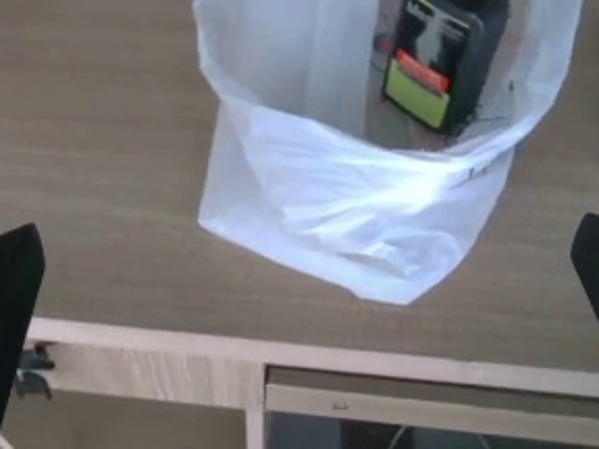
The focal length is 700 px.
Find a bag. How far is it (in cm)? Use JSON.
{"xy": [377, 115], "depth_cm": 47.8}
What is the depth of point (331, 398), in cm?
48.1
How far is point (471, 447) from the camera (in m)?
1.05
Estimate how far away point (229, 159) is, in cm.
41.3
